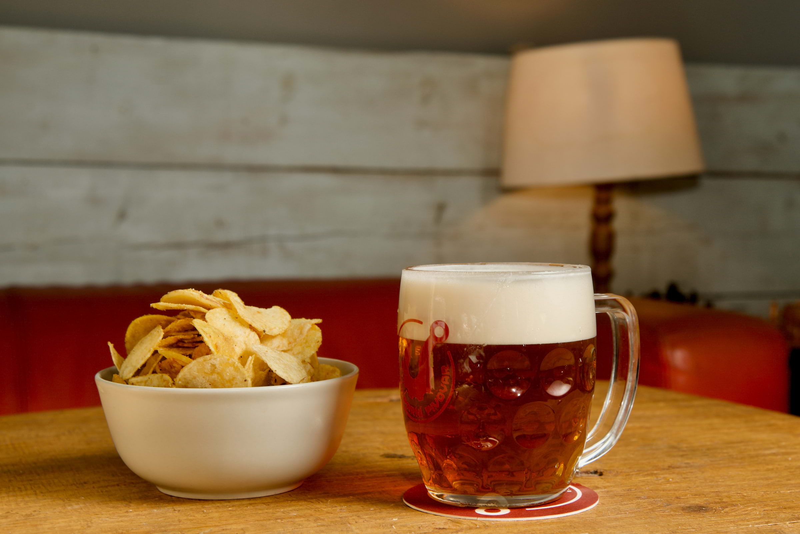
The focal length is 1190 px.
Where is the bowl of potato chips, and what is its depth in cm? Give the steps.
Position in the image: (224, 397)
Endpoints: (97, 385), (349, 409)
Span in pixels = √((349 - 97)² + (409 - 385)²) = 253 px
Physical span ≈ 13.6 cm
Depth = focal length · physical span / span in pixels = 1190 · 13.6 / 253 = 64.0 cm
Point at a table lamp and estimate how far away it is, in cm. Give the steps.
Position in the image: (600, 125)
Endpoints: (504, 185), (679, 55)
Span in pixels = √((679 - 504)² + (185 - 55)²) = 218 px
Physical span ≈ 29.0 cm
Depth = focal length · physical span / span in pixels = 1190 · 29.0 / 218 = 158.3 cm
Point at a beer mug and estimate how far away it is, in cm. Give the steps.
Position in the image: (508, 378)
Endpoints: (498, 505), (518, 263)
Span in pixels = √((518 - 498)² + (505 - 263)²) = 243 px
Physical span ≈ 12.7 cm
Depth = focal length · physical span / span in pixels = 1190 · 12.7 / 243 = 62.2 cm
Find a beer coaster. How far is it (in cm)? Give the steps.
Position in the image: (545, 511)
Endpoints: (407, 504), (596, 504)
Span in pixels = 596 - 407 = 189 px
Physical span ≈ 9.9 cm
Depth = focal length · physical span / span in pixels = 1190 · 9.9 / 189 = 62.3 cm
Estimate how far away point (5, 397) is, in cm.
133.8
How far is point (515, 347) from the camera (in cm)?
61.0
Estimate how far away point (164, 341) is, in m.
0.66
